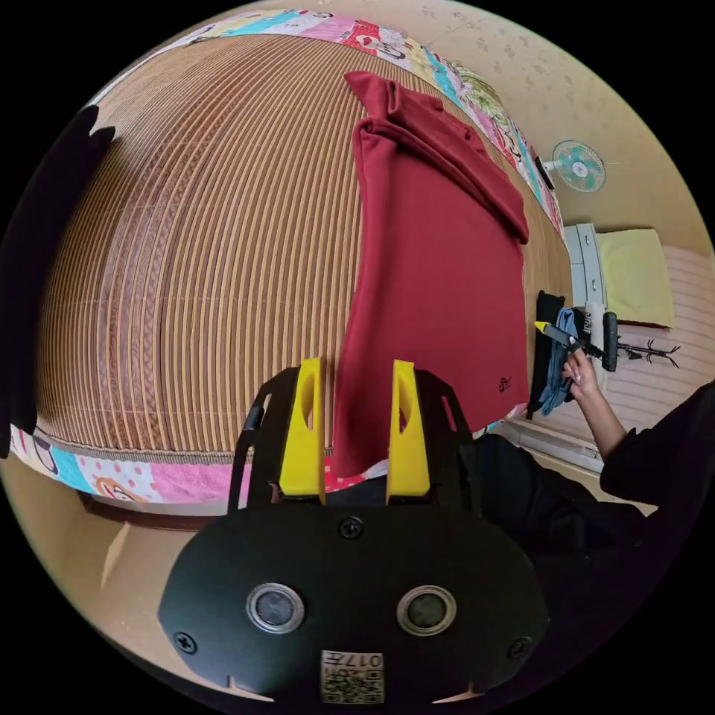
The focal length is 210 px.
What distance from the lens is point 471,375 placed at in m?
0.327

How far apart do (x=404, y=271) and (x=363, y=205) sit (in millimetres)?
95

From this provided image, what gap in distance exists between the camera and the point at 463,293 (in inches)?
11.84

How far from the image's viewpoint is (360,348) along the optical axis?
0.703 ft

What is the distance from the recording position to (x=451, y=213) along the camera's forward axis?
279 millimetres

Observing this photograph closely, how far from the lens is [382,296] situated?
0.733 feet

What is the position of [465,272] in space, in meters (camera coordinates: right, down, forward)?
(0.169, -0.151, 0.300)

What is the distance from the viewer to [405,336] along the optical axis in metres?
0.246

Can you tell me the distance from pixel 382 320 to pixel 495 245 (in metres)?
0.364

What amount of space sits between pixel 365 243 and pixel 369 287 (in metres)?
0.055

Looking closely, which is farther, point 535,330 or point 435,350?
point 535,330

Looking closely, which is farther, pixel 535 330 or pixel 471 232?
pixel 535 330

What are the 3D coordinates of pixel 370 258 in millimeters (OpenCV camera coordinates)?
(9, -116, 212)

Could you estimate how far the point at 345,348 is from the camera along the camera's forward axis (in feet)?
0.702

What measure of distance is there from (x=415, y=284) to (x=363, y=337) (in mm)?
103

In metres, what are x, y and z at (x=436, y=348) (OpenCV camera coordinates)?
(0.102, -0.024, 0.277)

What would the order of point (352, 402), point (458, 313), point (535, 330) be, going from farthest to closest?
point (535, 330), point (458, 313), point (352, 402)

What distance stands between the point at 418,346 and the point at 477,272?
0.202m

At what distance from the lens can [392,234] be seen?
0.224m

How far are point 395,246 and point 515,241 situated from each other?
469 millimetres

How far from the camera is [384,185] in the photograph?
209mm

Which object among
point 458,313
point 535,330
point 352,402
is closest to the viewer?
point 352,402
